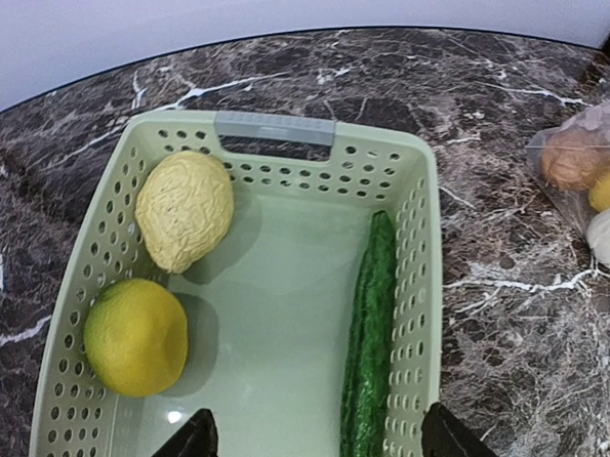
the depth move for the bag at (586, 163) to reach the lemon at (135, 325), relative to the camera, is closer
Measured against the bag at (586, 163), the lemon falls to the left in the image.
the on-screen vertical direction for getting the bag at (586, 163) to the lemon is down
